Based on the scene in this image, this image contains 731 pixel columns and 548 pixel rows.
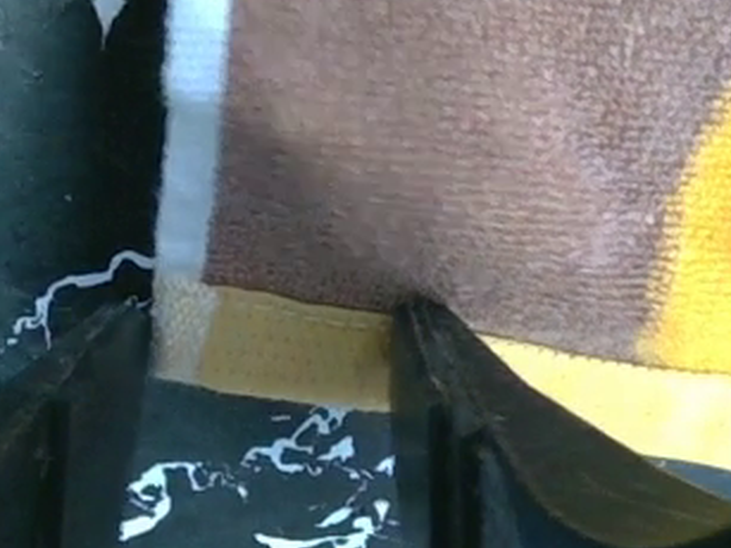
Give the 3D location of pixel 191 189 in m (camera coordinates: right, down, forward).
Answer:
(-0.024, -0.012, 0.138)

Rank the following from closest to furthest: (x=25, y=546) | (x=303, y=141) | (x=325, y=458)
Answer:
(x=25, y=546)
(x=303, y=141)
(x=325, y=458)

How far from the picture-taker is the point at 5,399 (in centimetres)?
10.2

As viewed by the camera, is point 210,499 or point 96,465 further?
point 210,499

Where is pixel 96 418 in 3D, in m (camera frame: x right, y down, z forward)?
(-0.029, 0.015, 0.112)

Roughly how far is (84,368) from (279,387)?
4.9 centimetres

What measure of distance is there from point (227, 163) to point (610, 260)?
55 millimetres

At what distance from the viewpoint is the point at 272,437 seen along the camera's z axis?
164mm

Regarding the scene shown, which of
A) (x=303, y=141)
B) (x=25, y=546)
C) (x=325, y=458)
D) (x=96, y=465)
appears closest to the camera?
(x=25, y=546)

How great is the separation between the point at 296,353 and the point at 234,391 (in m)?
0.011

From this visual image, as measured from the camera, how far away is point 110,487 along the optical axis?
4.81 inches

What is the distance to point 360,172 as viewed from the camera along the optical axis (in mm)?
138

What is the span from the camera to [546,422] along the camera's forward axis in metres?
0.098

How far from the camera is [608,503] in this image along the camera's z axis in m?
0.076

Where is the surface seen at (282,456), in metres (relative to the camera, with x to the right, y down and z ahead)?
(-0.014, 0.029, 0.167)

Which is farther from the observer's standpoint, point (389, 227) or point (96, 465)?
point (389, 227)

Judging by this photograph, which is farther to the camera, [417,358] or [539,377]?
[539,377]

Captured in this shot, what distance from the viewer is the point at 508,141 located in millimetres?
136

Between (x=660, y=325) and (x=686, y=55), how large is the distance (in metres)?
0.040

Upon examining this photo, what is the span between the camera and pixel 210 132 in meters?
0.134

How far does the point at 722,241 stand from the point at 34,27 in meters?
0.097

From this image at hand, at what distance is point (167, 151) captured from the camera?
0.135m
